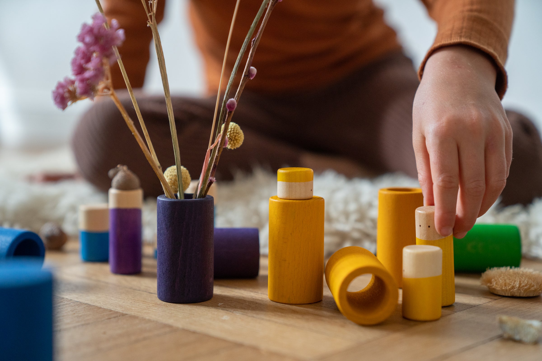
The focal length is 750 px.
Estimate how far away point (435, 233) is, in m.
0.50
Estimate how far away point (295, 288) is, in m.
0.51
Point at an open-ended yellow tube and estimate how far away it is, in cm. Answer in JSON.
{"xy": [367, 297], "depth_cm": 49.4}
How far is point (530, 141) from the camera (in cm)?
76.5
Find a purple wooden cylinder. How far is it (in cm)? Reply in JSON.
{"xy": [185, 249], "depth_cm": 49.7}
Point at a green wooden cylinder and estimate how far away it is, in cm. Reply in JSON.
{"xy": [488, 248], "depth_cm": 59.2}
